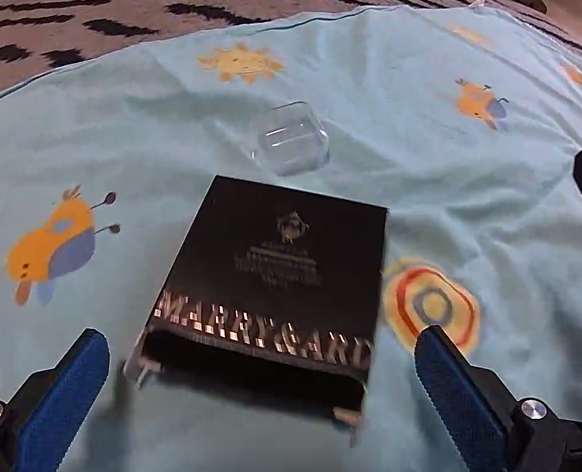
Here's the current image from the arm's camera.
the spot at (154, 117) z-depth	0.204 metres
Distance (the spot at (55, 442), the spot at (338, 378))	0.078 metres
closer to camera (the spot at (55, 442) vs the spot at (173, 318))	The spot at (55, 442)
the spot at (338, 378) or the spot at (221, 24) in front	The spot at (338, 378)
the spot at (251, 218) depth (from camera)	0.136 metres
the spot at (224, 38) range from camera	0.280 metres
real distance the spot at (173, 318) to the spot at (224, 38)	0.255 metres
